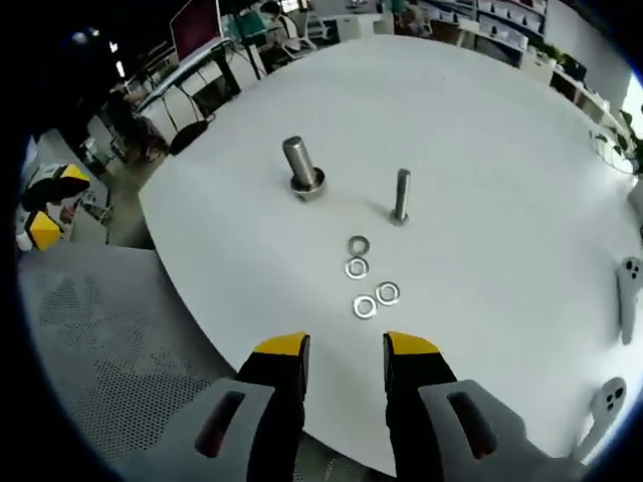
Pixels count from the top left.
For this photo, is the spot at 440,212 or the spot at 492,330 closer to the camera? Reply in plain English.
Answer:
Of the spot at 440,212 and the spot at 492,330, the lower depth value goes to the spot at 492,330.
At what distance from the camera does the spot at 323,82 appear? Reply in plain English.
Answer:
From the viewpoint of this photo, the spot at 323,82 is 36.3 cm away.
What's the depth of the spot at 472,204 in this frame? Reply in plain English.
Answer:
The camera's distance to the spot at 472,204 comes out to 18.2 cm.
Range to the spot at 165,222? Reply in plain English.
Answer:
From where the picture was taken, the spot at 165,222 is about 25.9 cm away.
